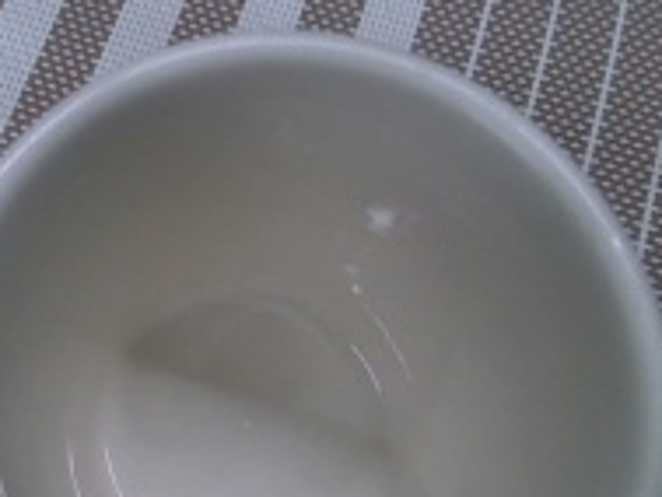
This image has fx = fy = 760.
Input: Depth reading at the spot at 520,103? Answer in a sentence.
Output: The camera is separated from the spot at 520,103 by 15.7 cm.
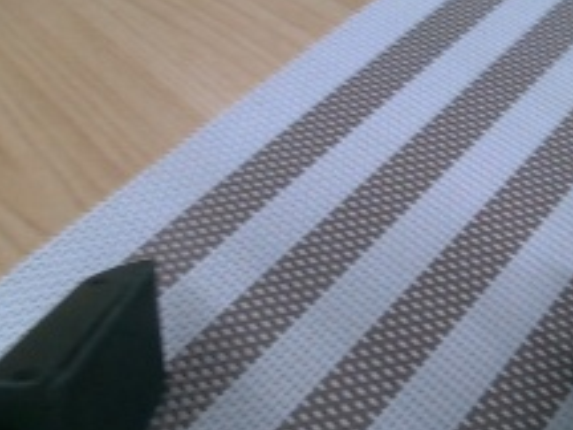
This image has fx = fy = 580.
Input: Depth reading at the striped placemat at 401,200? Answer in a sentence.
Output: The camera is separated from the striped placemat at 401,200 by 12.2 cm.
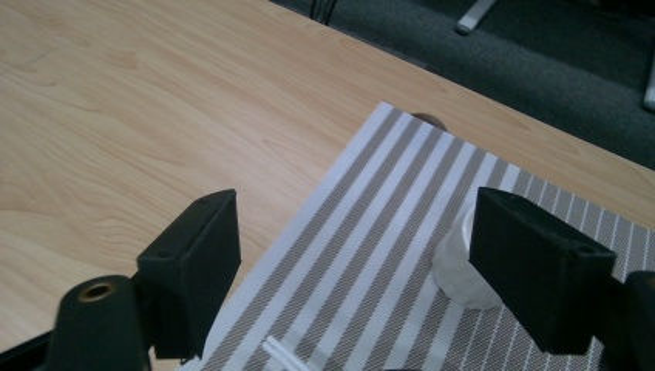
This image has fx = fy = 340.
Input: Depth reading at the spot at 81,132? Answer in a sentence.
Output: The camera is separated from the spot at 81,132 by 31.2 cm.
